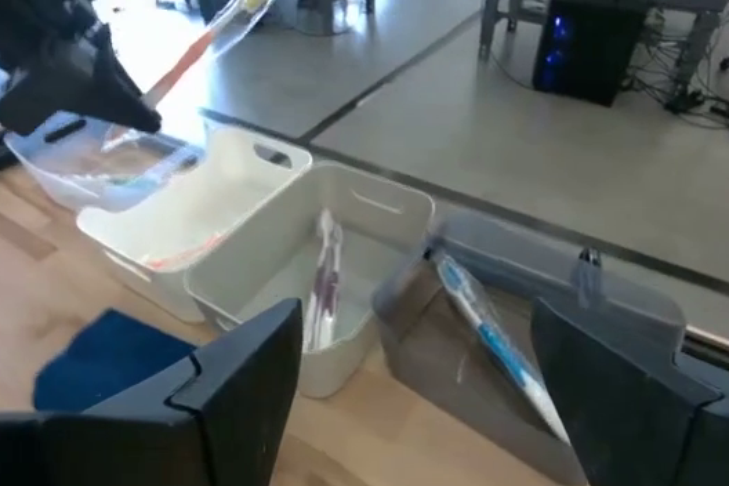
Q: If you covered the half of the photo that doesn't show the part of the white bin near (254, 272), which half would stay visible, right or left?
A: left
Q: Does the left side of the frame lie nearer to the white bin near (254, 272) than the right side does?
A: yes
